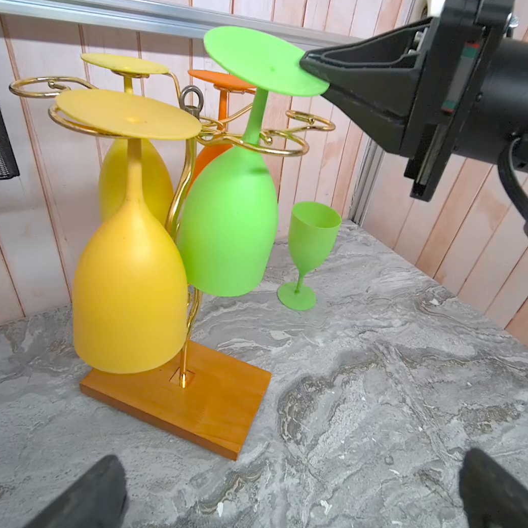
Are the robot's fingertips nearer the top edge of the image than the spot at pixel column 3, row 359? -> No
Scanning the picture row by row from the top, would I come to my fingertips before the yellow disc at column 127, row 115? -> No
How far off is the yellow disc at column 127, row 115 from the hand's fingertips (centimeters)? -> Approx. 19 cm
